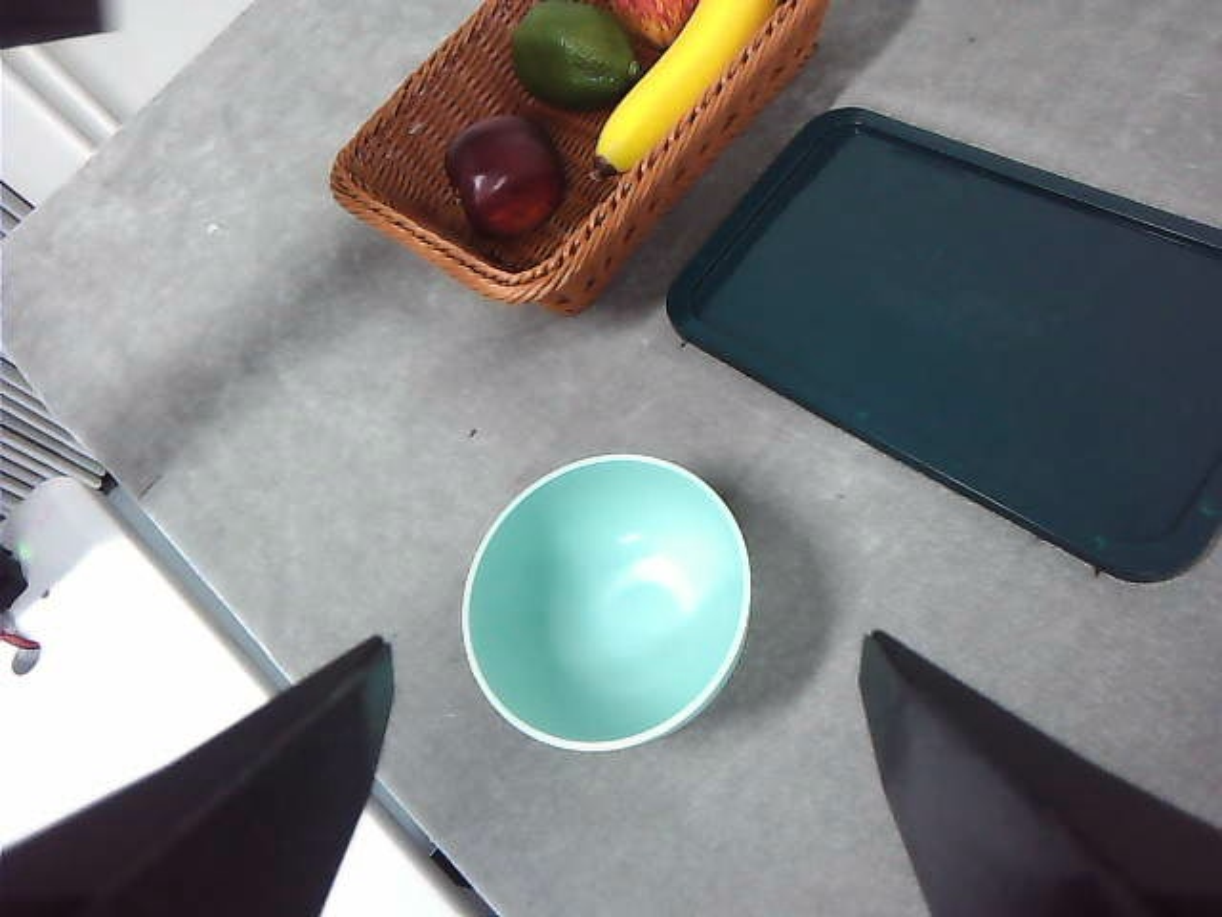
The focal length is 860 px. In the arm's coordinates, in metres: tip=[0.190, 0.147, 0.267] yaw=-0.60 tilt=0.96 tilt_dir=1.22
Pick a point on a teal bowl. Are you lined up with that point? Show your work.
Teal bowl: at (606, 600)
Going straight down, the gripper lands at: (842, 860)
Offset right in the picture: about -0.089 m
Offset up in the picture: about 0.106 m
Picture right, in the arm's axes = (cos(yaw), sin(yaw)) = (cos(-0.60), sin(-0.60)) = (0.825, -0.565)
Picture up, in the arm's axes = (-sin(yaw), cos(yaw)) = (0.565, 0.825)
Move = offset right * picture right + offset up * picture up = -0.089 * (0.825, -0.565) + 0.106 * (0.565, 0.825) = (-0.014, 0.138) m
New position = tip + move = (0.190, 0.147) + (-0.014, 0.138) = (0.176, 0.285) m
Distance to move = sqrt((-0.014)^2 + 0.138^2) = 0.139 m
Lined up (within 0.02 m)? 0.139 >= 0.02, so no
